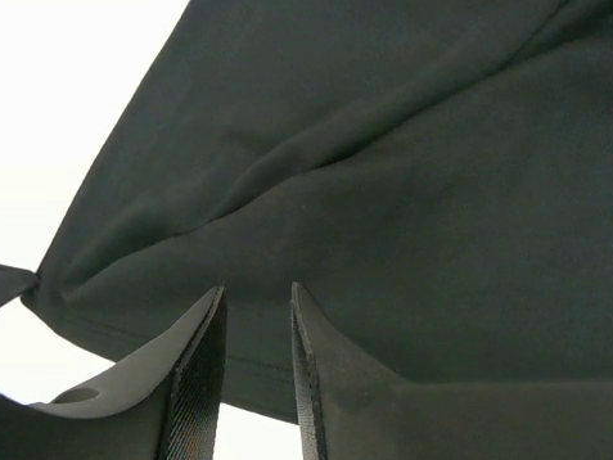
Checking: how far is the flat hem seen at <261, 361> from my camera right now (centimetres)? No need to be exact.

28 cm

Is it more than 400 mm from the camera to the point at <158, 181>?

Nope

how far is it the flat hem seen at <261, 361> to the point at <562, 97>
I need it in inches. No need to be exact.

8 in

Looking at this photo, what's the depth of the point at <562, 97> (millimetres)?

216 mm

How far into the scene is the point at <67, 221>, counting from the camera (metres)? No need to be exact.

0.38 m

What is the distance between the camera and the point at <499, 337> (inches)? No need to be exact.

9 in

